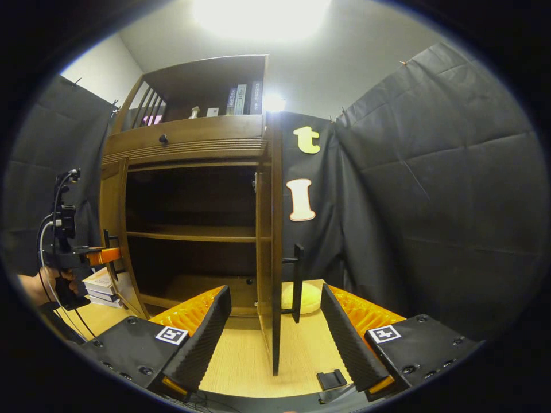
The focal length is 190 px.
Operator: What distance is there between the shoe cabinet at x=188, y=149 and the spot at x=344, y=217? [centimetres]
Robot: 90.7 cm
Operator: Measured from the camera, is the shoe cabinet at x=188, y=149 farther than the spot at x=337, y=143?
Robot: no
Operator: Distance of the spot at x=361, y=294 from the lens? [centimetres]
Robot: 76.9 cm
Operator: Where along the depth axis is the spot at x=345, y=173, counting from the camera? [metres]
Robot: 1.100 m
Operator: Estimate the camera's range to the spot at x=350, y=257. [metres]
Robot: 0.902 m
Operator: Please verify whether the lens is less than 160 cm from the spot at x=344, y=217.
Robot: yes
